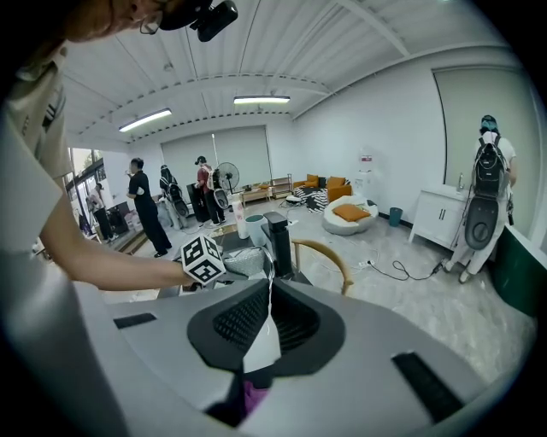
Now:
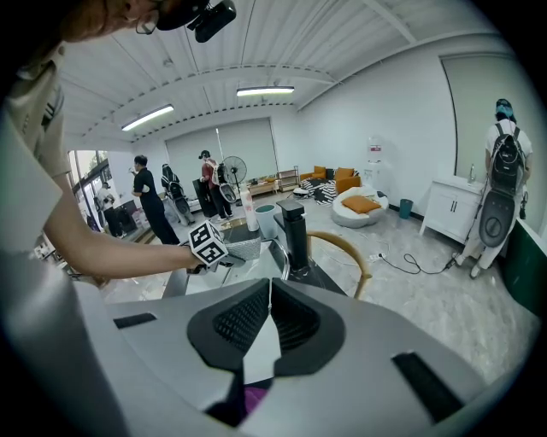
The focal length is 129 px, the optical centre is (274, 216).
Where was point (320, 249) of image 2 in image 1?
[311, 256]
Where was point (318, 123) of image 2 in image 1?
[312, 132]
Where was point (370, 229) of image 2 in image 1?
[360, 236]
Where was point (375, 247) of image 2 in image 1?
[364, 255]
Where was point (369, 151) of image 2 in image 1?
[360, 161]
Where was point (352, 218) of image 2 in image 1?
[342, 225]
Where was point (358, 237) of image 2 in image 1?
[348, 245]
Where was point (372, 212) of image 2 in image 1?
[361, 221]
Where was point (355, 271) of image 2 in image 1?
[341, 278]
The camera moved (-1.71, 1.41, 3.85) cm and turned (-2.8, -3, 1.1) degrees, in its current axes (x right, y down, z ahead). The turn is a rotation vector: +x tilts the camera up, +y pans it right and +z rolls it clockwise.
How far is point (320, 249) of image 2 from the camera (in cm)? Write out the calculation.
Match in image 1: (311, 256)
Lens distortion: small
With the camera's turn undone = (311, 256) rotated by (2.8, 3, -1.1) degrees = (319, 249)
Parallax in x = 319 - 320 = -1 px, too small to triangulate
Depth by eye ≈ 152.0 cm
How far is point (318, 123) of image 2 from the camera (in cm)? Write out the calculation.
Match in image 1: (312, 132)
Lens distortion: too large to triangulate
Depth by eye ≈ 304.9 cm
